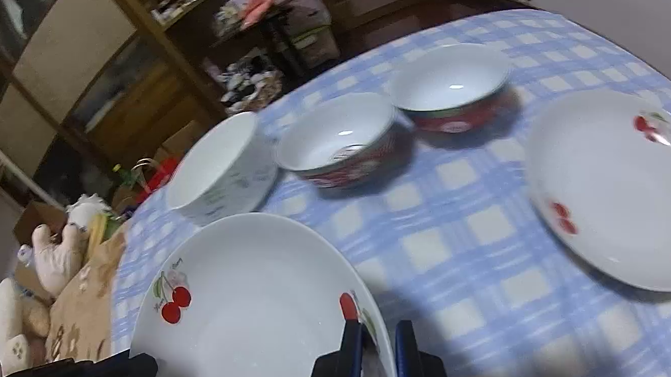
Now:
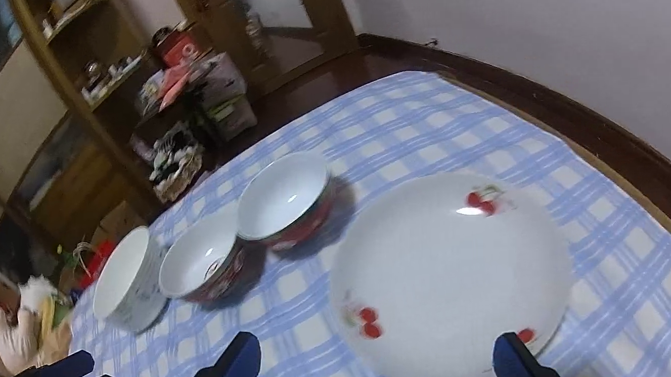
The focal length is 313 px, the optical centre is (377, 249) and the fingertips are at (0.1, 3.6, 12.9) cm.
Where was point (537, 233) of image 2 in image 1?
out of view
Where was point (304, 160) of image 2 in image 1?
[470, 50]
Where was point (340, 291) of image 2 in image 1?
[533, 179]
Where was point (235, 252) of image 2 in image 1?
[387, 129]
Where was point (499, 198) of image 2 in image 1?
[663, 127]
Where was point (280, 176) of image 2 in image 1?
[443, 62]
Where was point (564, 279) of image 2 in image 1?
out of view
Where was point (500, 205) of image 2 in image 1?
[664, 134]
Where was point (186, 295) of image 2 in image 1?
[314, 174]
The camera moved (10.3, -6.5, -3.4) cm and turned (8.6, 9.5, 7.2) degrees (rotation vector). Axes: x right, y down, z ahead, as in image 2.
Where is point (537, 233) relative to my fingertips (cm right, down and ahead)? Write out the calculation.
Match in image 1: out of view, so can't triangulate
Estimated depth ≈ 23.6 cm
Right of the camera ≈ 13.3 cm
Down from the camera ≈ -1.4 cm
From the fingertips = (right, down, depth) − fingertips = (13.3, -1.4, 23.6) − (0.1, 3.6, 12.9) = (13.2, -5.0, 10.7) cm
Is that point where the fingertips would close? no
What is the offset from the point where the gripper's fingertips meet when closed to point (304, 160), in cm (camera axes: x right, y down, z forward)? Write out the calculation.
Match in image 1: (470, 50)
Lens distortion: too large to triangulate
Estimated depth ≈ 32.8 cm
Right of the camera ≈ -8.1 cm
Down from the camera ≈ -9.9 cm
From the fingertips = (right, down, depth) − fingertips = (-8.1, -9.9, 32.8) − (0.1, 3.6, 12.9) = (-8.2, -13.5, 19.9) cm
Is that point where the fingertips would close? no
